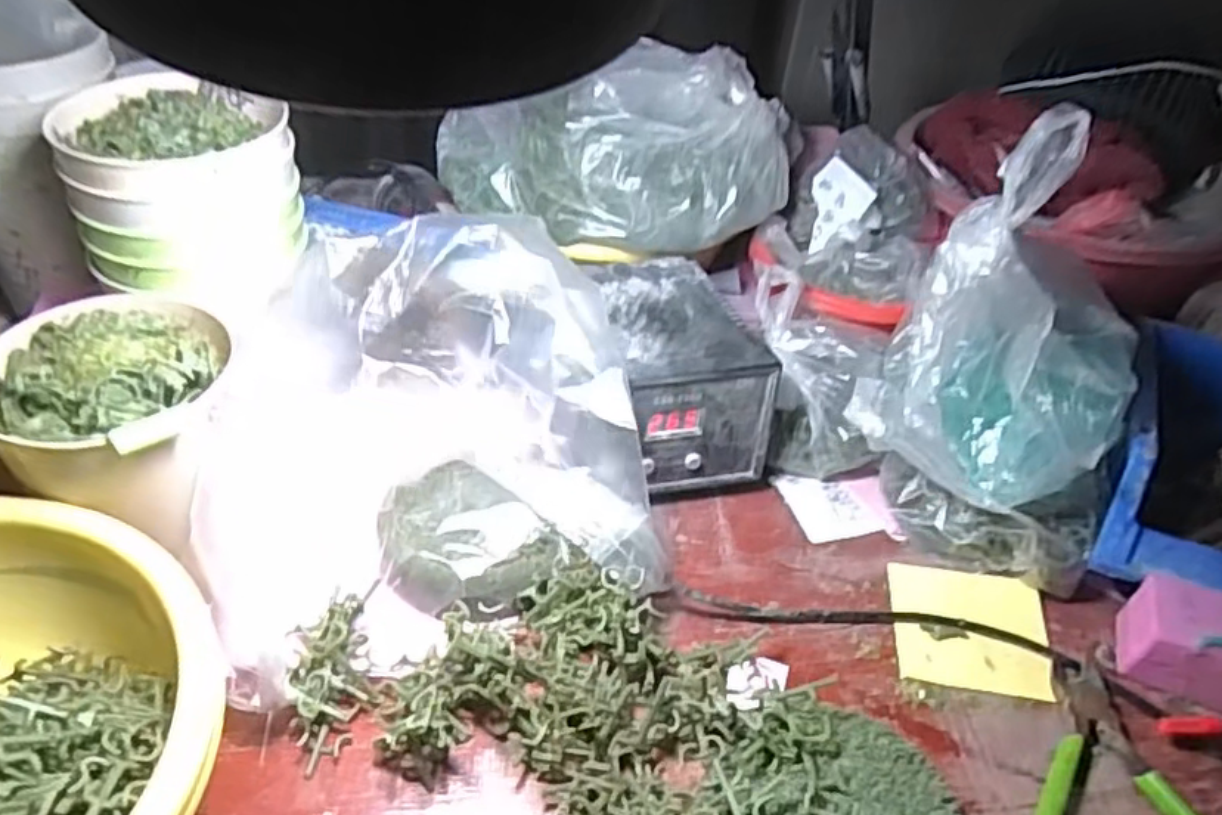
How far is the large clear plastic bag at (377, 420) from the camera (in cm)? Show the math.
Edge pixels: (189, 520), (632, 400)
Actual size ≈ 23.4 cm
Size in the image = √((632 - 189)² + (520 - 400)²) = 459 px
Focal length ≈ 860 px
Distance from the camera = focal length × actual size / size in the image = 860 × 23.4 / 459 = 43.8 cm
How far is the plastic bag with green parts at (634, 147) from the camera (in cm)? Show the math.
Edge pixels: (435, 147), (787, 147)
Actual size ≈ 23.2 cm
Size in the image = 787 - 435 = 352 px
Distance from the camera = focal length × actual size / size in the image = 860 × 23.2 / 352 = 56.7 cm
